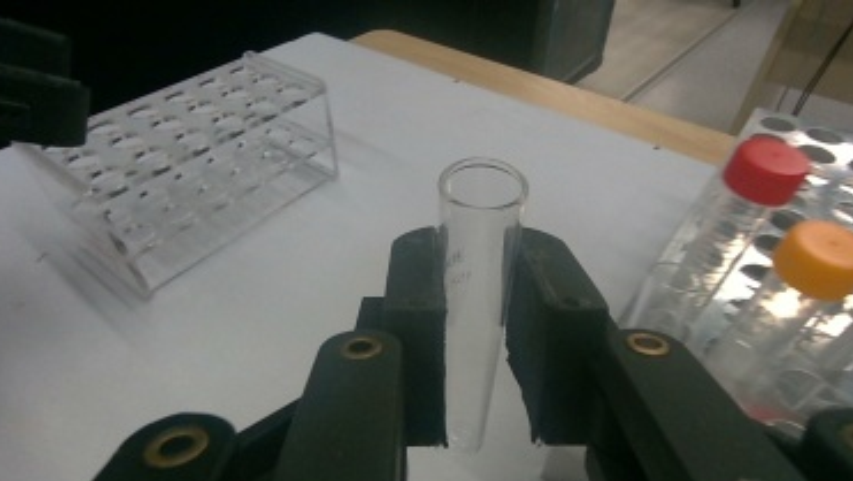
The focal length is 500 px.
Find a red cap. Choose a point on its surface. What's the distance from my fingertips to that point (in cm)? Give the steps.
Where the fingertips would meet: pixel (477, 314), depth ≈ 11.2 cm
Red cap: pixel (766, 171), depth ≈ 14.2 cm
Ahead = object depth - fingertip depth = 14.2 - 11.2 = 3.0 cm
Right of the fingertips ≈ 8.5 cm
Down from the fingertips ≈ -3.9 cm
Total distance = √(ahead² + right² + down²) = √(3.0² + 8.5² + (-3.9)²) = 9.8 cm
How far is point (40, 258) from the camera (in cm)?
30.3
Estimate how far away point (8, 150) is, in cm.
38.5
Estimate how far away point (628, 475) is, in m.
0.074
